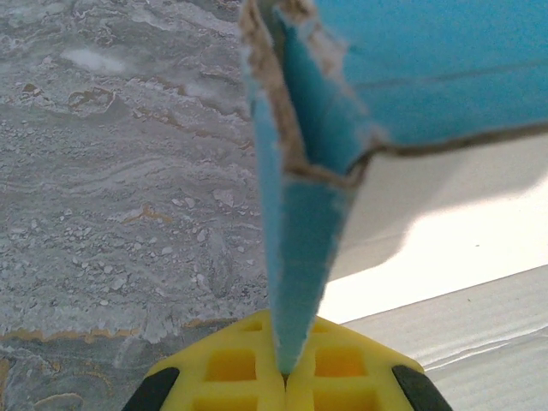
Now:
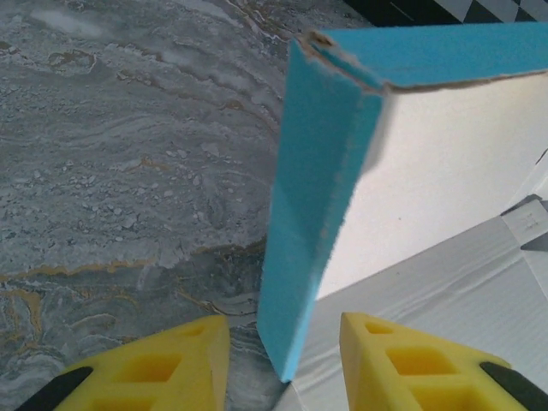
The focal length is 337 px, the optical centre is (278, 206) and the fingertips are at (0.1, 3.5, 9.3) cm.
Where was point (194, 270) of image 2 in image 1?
[182, 347]
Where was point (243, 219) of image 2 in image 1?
[251, 287]
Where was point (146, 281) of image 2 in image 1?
[125, 357]
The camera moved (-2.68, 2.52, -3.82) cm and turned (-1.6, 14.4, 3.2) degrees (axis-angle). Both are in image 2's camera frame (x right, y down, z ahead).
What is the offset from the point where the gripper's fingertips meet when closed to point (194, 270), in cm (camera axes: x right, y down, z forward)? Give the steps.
In image 1: (182, 347)
Lens distortion: small
With the camera's turn undone = (182, 347) rotated by (1.6, -14.4, -3.2) degrees = (92, 359)
Shift in x = 92 - 194 = -102 px
Pixels from centre = 92 - 278 = -186 px
Depth = (focal length * move right - pixels from centre * move ahead) / shift = (337 * (-2.68) - (-186) * (-3.82)) / (-102) = (-903.16 - 710.52) / (-102) = -1613.68 / (-102) = 15.8 cm
Right of the camera = (x - centre x) * depth / focal length = (194 - 278) * 15.8 / 337 = -3.9 cm
Down from the camera = (y - centre y) * depth / focal length = (270 - 206) * 15.8 / 337 = 3.0 cm
From the fingertips = (right, down, depth) - fingertips = (-3.9, 3.0, 15.8) - (0.1, 3.5, 9.3) = (-4.0, -0.5, 6.5) cm
Would the fingertips close on that exact spot? no
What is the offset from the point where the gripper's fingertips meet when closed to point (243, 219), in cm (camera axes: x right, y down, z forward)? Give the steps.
In image 1: (251, 287)
Lens distortion: small
With the camera's turn undone = (251, 287) rotated by (1.6, -14.4, -3.2) degrees = (167, 285)
Shift in x = 167 - 243 = -76 px
Pixels from centre = 167 - 278 = -111 px
Depth = (focal length * move right - pixels from centre * move ahead) / shift = (337 * (-2.68) - (-111) * (-3.82)) / (-76) = (-903.16 - 424.02) / (-76) = -1327.18 / (-76) = 17.5 cm
Right of the camera = (x - centre x) * depth / focal length = (243 - 278) * 17.5 / 337 = -1.8 cm
Down from the camera = (y - centre y) * depth / focal length = (219 - 206) * 17.5 / 337 = 0.7 cm
From the fingertips = (right, down, depth) - fingertips = (-1.8, 0.7, 17.5) - (0.1, 3.5, 9.3) = (-1.9, -2.8, 8.2) cm
Would the fingertips close on that exact spot? no
